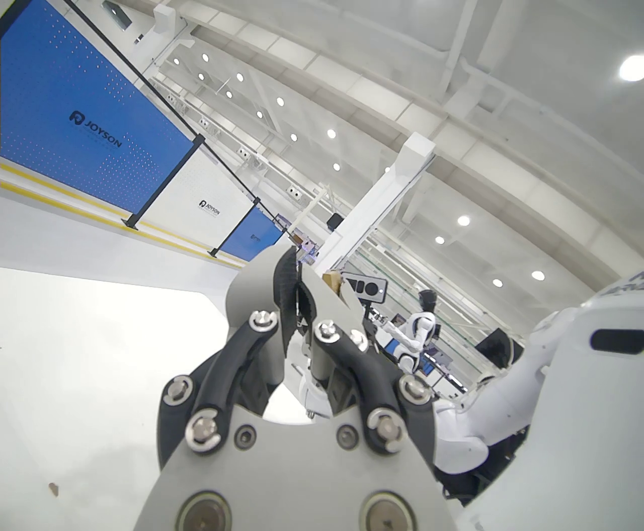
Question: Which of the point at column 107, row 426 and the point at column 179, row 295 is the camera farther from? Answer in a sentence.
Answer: Checking the point at column 107, row 426 against the point at column 179, row 295, the farther from the camera turns out to be the point at column 179, row 295.

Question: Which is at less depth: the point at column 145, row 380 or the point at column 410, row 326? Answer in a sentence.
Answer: Comparing the point at column 145, row 380 with the point at column 410, row 326, the nearer to the camera is the point at column 145, row 380.

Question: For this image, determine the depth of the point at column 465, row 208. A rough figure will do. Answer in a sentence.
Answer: The point at column 465, row 208 lies at roughly 694 cm from the camera.

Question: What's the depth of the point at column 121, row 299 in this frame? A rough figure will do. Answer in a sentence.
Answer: The point at column 121, row 299 sits 50 cm from the camera.

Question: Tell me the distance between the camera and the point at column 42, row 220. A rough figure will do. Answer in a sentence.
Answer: The distance between the camera and the point at column 42, row 220 comes out to 136 cm.

